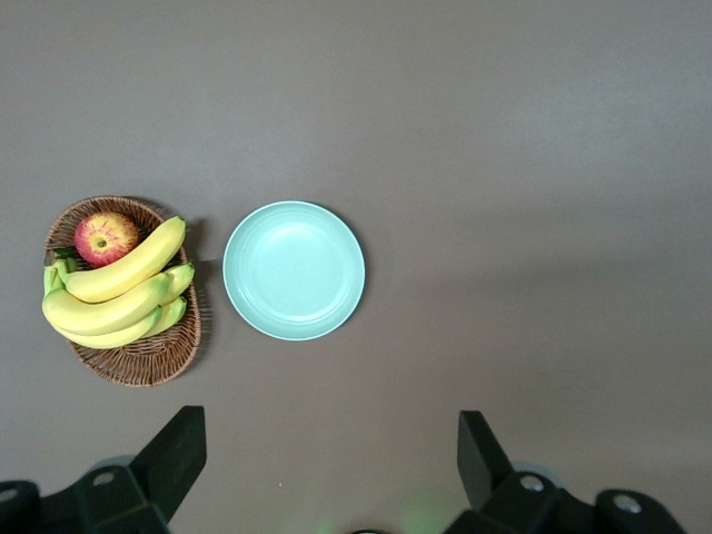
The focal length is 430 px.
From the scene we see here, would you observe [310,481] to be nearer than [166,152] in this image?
No

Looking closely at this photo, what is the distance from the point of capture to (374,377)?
654mm

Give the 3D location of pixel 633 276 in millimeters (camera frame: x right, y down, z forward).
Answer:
(394, 7, 614)

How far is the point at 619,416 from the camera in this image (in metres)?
0.655

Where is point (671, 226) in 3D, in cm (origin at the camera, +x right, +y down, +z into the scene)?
(43.8, -6.4, 59.9)

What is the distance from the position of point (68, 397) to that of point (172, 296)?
290 mm

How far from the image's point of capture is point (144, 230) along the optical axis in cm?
60.0

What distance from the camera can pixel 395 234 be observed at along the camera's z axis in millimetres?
610

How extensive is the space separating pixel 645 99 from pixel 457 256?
12.56 inches

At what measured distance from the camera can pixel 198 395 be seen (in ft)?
2.203

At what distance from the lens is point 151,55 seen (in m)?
0.569

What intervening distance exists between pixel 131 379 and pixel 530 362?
0.593 metres

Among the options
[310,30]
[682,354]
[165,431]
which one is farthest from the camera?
[682,354]

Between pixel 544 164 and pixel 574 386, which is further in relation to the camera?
pixel 574 386

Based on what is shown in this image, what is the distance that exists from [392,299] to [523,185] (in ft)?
0.795

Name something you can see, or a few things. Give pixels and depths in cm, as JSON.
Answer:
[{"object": "plate", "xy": [294, 269], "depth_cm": 62.0}]

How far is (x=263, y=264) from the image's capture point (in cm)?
62.1

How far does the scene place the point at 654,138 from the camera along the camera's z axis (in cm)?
57.4
